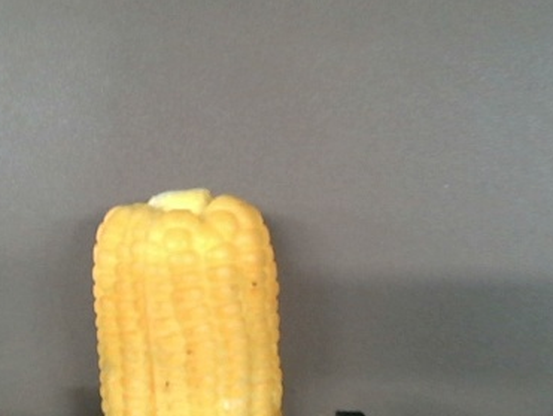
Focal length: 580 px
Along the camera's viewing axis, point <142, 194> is 0.182 meters out.
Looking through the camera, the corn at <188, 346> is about 0.138 meters away.
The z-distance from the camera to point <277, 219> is 0.186 meters.
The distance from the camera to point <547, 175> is 0.193 meters.
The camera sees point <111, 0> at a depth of 0.180 meters.
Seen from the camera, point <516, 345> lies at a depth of 0.193 meters.
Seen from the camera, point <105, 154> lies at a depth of 0.180 meters.
